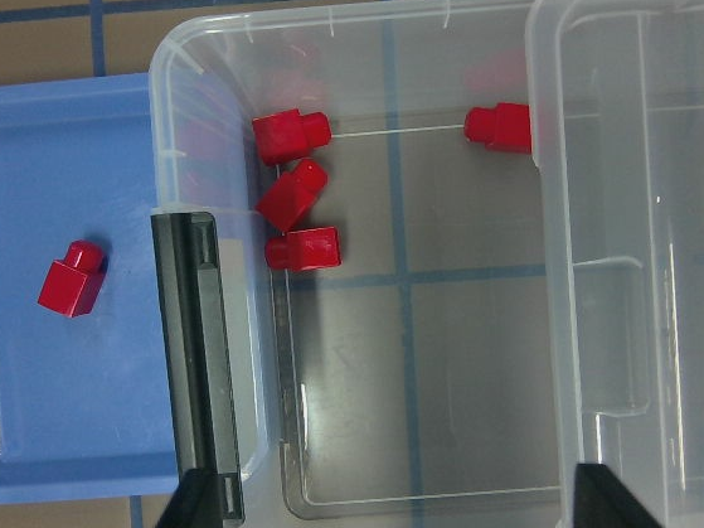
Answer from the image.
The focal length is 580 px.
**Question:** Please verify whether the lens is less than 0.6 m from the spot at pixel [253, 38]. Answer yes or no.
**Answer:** yes

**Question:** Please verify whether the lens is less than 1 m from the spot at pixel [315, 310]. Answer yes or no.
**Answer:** yes

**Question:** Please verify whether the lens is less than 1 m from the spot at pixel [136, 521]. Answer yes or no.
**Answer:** yes

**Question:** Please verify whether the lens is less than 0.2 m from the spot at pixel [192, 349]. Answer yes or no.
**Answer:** no

